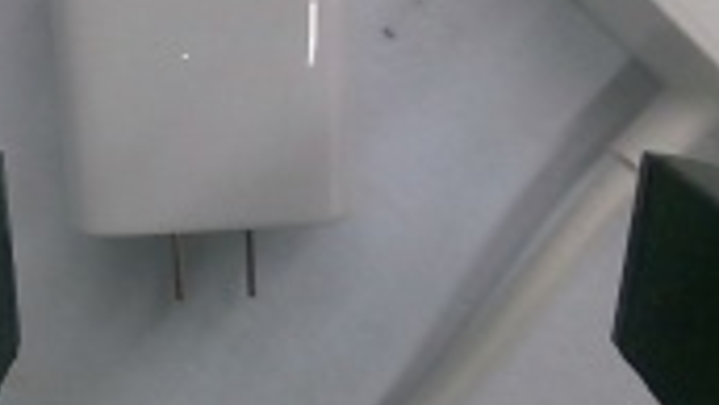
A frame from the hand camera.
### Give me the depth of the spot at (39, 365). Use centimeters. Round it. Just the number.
17

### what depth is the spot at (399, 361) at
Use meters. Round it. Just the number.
0.18

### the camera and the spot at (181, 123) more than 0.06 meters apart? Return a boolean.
true

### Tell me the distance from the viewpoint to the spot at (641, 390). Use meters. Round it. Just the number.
0.19

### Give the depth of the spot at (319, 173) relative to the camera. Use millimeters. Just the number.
144

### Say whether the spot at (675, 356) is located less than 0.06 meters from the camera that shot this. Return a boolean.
false

